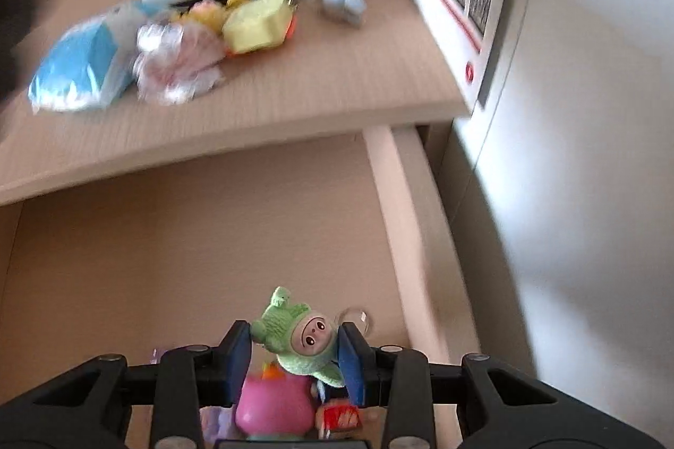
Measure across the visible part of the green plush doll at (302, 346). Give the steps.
True size ~ 2.2 cm
Endpoints: (286, 370), (324, 317)
Size in pixels = sqrt((324 - 286)**2 + (370 - 317)**2) = 65 px
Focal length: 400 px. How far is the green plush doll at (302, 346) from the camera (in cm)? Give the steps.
Distance from the camera = focal length * true size / size in pixels = 400 * 2.2 / 65 = 13.5 cm
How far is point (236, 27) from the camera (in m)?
0.276
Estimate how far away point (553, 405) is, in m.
0.062
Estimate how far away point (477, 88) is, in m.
0.242
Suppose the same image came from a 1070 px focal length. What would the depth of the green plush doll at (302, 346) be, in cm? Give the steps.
Distance from the camera = focal length * true size / size in pixels = 1070 * 2.2 / 65 = 36.2 cm
